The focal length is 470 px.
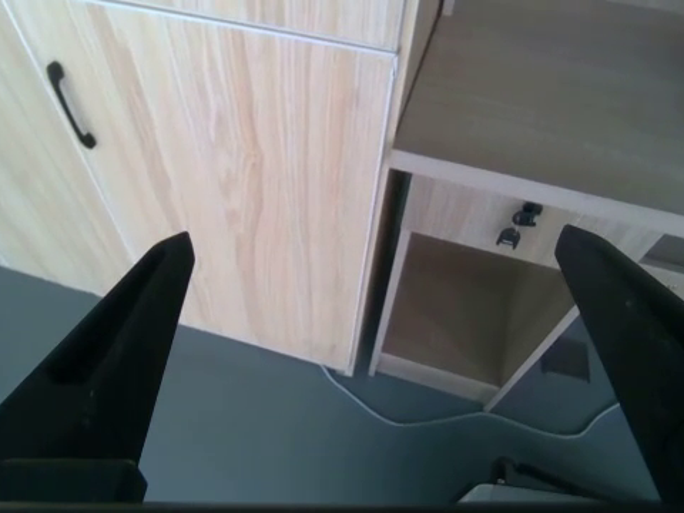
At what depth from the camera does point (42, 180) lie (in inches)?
30.86

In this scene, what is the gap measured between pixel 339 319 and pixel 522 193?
1.412 feet

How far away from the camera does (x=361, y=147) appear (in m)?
0.54

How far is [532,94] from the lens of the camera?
0.61m

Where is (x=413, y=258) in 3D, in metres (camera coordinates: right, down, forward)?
(0.170, 0.006, 1.138)

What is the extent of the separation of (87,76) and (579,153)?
1.967 feet

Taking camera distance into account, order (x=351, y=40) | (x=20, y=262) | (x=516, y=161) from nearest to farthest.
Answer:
(x=351, y=40) → (x=516, y=161) → (x=20, y=262)

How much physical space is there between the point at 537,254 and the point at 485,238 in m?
0.07

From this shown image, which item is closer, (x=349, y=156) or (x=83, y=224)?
(x=349, y=156)

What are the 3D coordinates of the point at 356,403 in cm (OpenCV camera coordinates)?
(3.1, 34.1, 107.3)

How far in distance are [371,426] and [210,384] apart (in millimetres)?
387

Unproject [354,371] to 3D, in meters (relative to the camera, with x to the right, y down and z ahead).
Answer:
(0.025, 0.274, 1.111)

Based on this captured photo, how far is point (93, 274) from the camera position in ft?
3.30

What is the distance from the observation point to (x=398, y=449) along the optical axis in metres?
1.02

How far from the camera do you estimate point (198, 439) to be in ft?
3.31

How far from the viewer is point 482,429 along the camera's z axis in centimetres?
105.2

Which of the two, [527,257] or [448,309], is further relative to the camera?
[448,309]

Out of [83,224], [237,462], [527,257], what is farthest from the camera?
[237,462]

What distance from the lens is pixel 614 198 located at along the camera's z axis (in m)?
0.51

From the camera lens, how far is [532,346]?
854mm

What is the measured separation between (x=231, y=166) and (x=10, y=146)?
41.3cm

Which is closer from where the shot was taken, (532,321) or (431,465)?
(532,321)

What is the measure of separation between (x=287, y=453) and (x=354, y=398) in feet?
0.64
